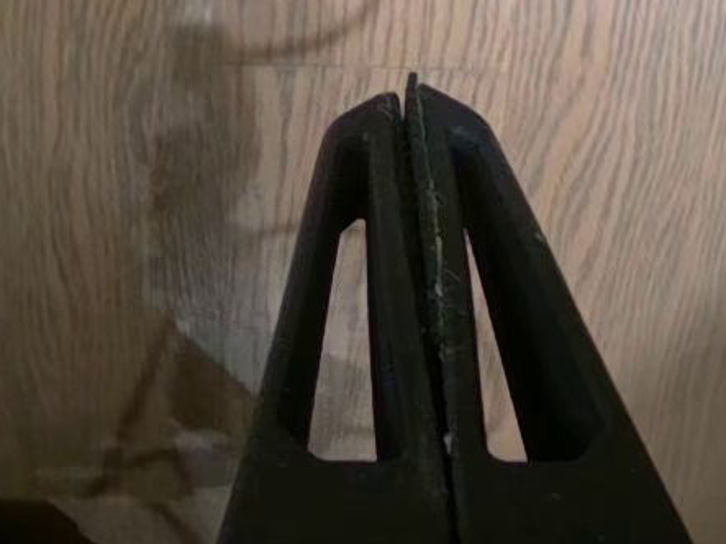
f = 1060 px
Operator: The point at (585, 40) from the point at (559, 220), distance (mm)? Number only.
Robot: 86
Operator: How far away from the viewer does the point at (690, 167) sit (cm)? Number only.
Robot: 48
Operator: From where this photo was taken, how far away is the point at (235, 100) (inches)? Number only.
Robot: 18
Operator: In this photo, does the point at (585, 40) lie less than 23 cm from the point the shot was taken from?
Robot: No.
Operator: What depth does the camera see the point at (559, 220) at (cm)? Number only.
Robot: 49
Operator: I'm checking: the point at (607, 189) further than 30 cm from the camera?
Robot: Yes.
